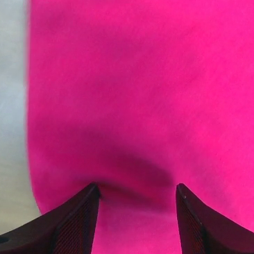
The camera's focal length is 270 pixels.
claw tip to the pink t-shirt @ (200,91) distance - 6.0 cm
